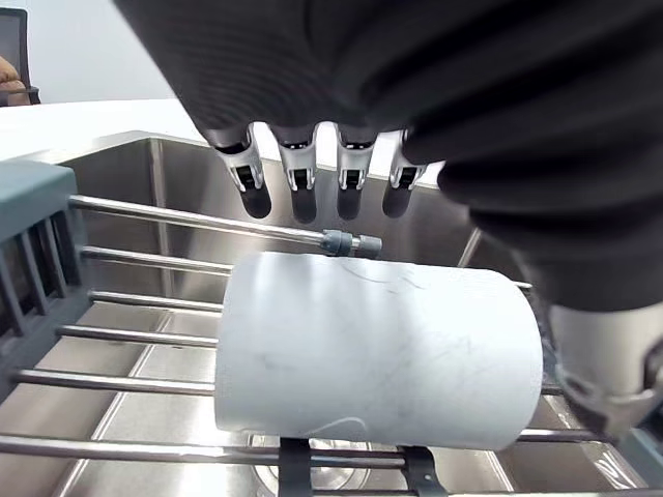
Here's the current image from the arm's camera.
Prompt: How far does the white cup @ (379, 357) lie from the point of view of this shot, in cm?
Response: 10.3 cm

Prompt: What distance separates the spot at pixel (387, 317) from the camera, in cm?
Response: 10.9 cm

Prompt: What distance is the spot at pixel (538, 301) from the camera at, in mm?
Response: 76 mm

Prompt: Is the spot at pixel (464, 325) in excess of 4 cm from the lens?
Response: yes

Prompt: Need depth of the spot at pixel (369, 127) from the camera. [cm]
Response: 8.2 cm

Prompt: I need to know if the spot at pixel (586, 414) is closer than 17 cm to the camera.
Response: yes

